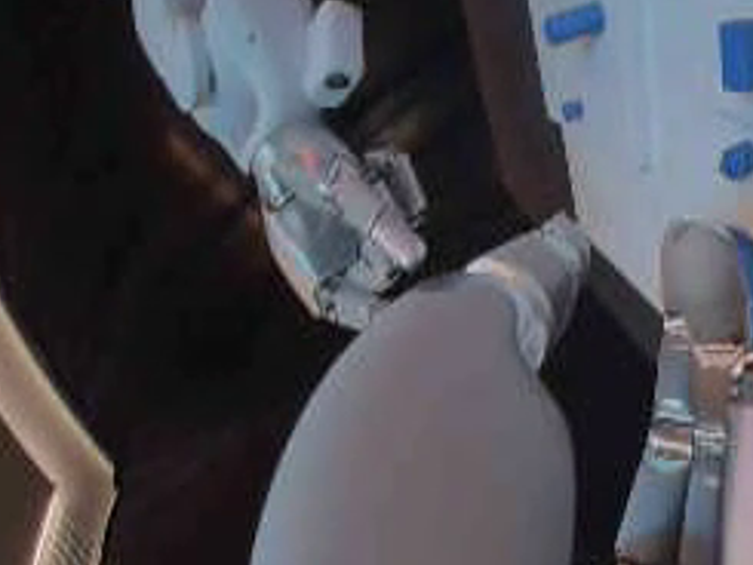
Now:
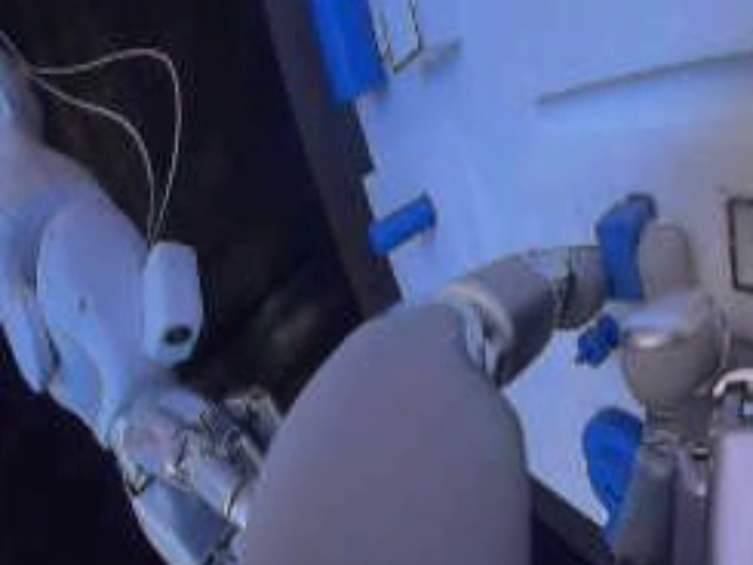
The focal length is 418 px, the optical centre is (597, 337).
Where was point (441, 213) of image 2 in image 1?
[609, 22]
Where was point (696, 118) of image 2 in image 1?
out of view
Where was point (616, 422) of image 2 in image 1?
[734, 239]
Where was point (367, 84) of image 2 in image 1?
out of view
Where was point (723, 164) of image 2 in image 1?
out of view
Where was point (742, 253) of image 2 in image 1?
out of view
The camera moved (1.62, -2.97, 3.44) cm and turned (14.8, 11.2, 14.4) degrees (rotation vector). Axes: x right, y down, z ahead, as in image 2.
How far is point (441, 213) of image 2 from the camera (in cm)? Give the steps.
Same point in image 1: (609, 22)
Lens distortion: too large to triangulate
Depth by eye ≈ 23.6 cm
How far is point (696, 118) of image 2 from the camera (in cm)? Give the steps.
Same point in image 1: out of view, so can't triangulate
Depth by eye ≈ 11.1 cm
